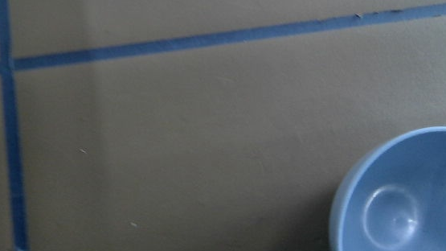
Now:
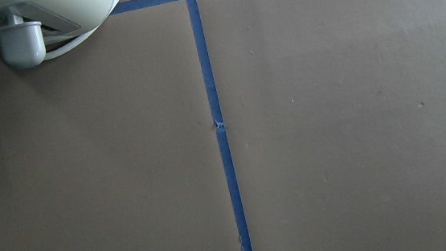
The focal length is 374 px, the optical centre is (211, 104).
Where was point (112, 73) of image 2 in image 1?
out of view
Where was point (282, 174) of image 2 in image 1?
out of view
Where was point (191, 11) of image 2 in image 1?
[5, 91]
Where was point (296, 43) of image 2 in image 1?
[147, 143]
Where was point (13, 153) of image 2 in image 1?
out of view
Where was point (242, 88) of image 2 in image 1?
[64, 204]
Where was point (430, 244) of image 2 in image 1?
out of view
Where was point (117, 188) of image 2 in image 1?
out of view
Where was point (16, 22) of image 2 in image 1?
out of view
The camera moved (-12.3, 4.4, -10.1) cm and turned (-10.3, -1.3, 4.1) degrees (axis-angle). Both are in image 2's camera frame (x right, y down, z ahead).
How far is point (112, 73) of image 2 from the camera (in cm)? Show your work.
Match in image 1: out of view, so can't triangulate
Depth by eye ≈ 36.5 cm
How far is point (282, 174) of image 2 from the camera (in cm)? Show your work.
Match in image 1: out of view, so can't triangulate
Depth by eye ≈ 37.7 cm
